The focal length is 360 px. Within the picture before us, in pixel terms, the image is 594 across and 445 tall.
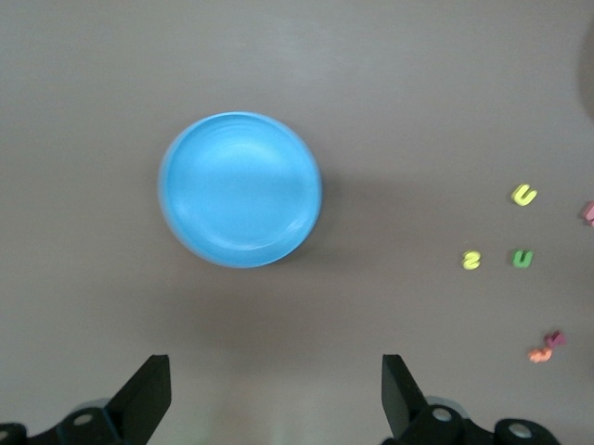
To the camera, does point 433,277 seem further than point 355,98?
Yes

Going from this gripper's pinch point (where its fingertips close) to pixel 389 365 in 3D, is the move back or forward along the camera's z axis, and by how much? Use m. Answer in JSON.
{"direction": "back", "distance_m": 0.025}

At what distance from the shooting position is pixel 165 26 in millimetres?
409

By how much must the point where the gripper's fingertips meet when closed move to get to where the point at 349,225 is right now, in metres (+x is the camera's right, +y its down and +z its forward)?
(0.077, -0.063, 0.319)

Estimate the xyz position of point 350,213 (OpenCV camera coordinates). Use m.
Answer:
(0.067, -0.017, 0.478)

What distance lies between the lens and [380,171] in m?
0.461

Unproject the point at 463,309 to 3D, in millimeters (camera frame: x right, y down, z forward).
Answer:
(239, 121, 523)

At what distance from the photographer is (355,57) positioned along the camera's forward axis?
418 mm

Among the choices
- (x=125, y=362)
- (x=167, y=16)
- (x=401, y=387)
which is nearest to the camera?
(x=401, y=387)

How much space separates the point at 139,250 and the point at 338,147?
303mm

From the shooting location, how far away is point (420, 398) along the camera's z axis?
0.115 meters

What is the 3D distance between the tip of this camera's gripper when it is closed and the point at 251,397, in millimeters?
467

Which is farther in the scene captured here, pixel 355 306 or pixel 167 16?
pixel 355 306

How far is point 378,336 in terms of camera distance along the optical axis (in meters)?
0.536

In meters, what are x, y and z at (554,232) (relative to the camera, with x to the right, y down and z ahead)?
(0.347, 0.008, 0.486)

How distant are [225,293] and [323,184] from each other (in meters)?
0.209

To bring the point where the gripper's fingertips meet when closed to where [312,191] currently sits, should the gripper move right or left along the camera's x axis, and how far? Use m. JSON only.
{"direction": "right", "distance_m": 0.026}

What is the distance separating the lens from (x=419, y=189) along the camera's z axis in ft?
1.533

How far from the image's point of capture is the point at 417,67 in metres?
0.422

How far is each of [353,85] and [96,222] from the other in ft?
1.245

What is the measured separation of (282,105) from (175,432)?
553 millimetres

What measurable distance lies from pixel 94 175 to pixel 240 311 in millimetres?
269

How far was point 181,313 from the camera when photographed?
20.70 inches

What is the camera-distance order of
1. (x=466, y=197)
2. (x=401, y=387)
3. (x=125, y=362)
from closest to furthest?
(x=401, y=387) < (x=466, y=197) < (x=125, y=362)

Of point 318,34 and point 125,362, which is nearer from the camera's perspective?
point 318,34

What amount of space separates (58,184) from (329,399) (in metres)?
0.504

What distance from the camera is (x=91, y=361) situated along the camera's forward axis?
55.4 cm
